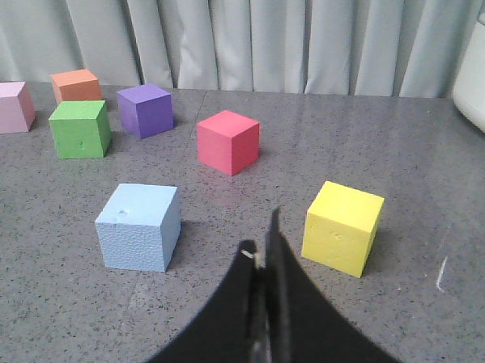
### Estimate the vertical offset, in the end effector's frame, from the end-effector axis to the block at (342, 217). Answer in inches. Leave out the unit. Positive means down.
4.4

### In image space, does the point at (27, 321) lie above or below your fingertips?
below

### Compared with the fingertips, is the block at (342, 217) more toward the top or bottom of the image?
top

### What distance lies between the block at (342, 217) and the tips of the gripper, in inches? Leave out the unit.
10.6

